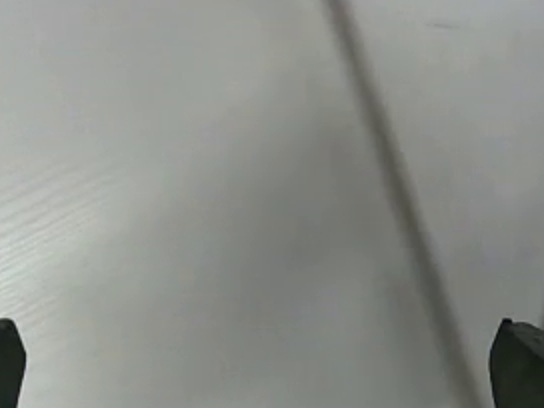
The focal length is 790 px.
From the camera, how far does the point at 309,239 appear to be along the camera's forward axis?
28.9cm

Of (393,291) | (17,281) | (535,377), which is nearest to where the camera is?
(535,377)

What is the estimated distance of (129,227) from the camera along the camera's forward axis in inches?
10.98

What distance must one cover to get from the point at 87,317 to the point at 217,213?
5.9 centimetres

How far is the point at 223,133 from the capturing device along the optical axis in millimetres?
286

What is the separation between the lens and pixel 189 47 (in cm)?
28.6

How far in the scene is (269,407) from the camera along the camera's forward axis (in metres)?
0.284

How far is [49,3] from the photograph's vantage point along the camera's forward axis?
27.9 centimetres

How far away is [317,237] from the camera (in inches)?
11.41

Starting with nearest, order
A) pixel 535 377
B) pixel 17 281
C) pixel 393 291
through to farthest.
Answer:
1. pixel 535 377
2. pixel 17 281
3. pixel 393 291

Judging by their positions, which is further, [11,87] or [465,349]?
[465,349]

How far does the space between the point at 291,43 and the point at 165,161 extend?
0.064m

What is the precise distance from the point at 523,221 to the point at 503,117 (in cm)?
4.0

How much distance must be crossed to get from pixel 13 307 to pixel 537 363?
0.198 metres

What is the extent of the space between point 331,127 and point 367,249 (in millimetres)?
47

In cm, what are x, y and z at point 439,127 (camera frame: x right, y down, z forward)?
(6.3, -2.9, 30.0)

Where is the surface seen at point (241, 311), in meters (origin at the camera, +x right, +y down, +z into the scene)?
(-0.011, 0.039, 0.284)

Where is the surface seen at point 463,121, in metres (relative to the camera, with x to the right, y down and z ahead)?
(0.072, -0.031, 0.301)

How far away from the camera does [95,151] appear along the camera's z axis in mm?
278

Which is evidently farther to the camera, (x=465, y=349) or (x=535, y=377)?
(x=465, y=349)

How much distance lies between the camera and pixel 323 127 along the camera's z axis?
11.50 inches

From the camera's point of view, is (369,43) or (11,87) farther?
(369,43)
